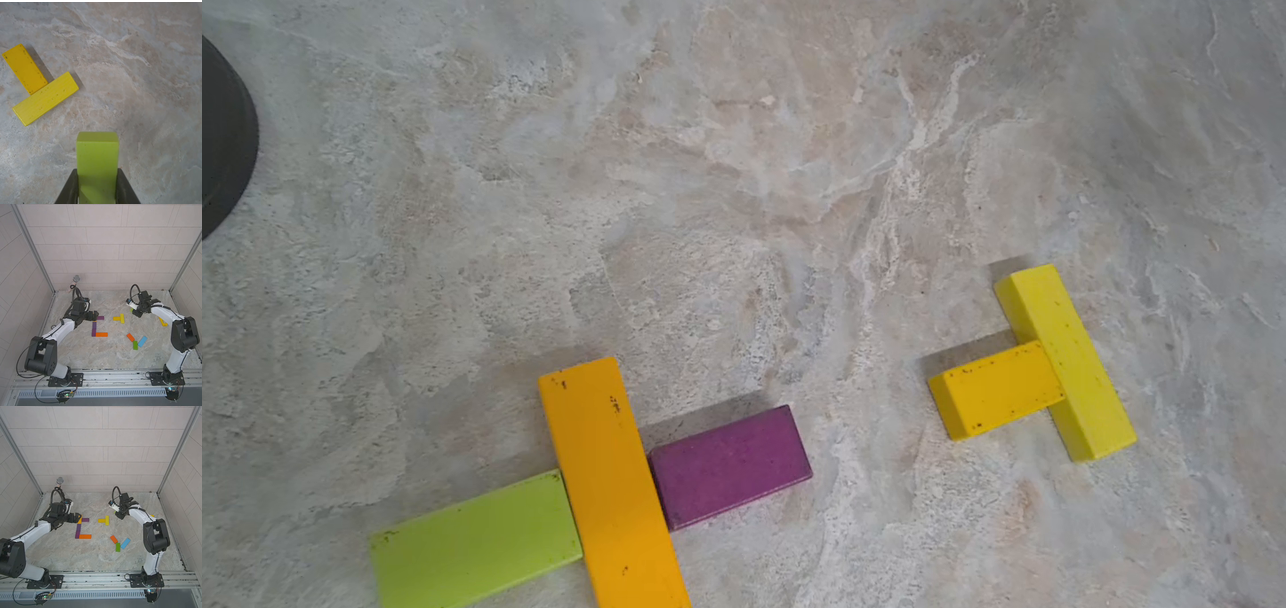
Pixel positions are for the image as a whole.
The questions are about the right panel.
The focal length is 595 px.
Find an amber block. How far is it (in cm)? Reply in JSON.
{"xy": [609, 496], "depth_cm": 20.5}
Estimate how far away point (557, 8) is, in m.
0.283
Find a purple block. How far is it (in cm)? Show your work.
Location: (729, 465)
Edge pixels: (657, 492), (803, 442)
Size in pixels = sqrt((803 - 657)^2 + (492 - 442)^2) = 154 px
True size ≈ 5.8 cm
Distance = focal length * true size / size in pixels = 595 * 5.8 / 154 = 22.4 cm
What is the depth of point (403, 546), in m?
0.184
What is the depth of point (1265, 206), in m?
0.381
